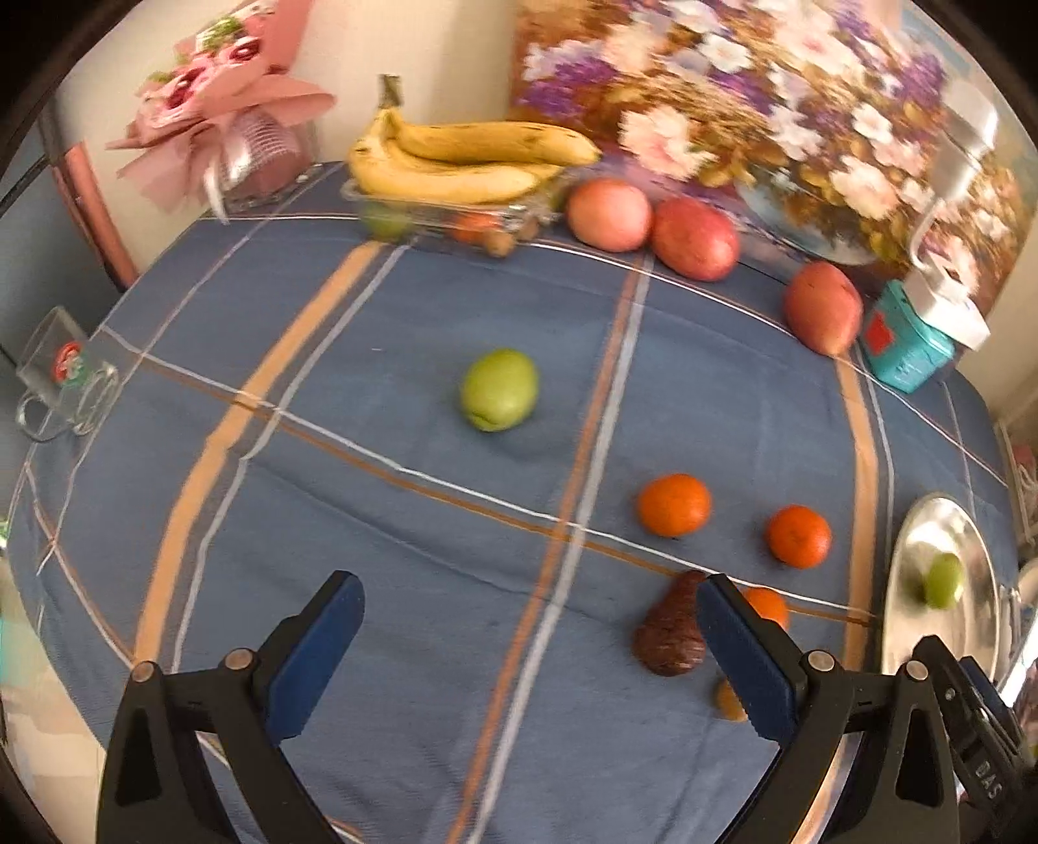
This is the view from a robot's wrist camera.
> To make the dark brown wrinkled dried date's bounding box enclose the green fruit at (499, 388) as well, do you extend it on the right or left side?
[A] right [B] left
[B] left
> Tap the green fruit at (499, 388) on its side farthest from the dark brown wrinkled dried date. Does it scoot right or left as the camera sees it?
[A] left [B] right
[B] right
